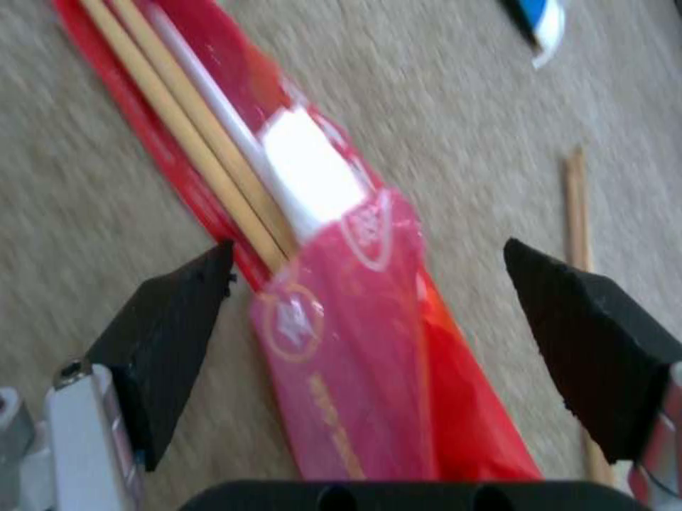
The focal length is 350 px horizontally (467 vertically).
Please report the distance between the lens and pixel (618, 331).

8.0 centimetres

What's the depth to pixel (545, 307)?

10.5 centimetres

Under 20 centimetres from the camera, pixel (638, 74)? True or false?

False

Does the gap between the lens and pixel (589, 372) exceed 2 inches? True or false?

True

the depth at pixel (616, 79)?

38.6 centimetres

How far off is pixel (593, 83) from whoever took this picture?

33.7 centimetres

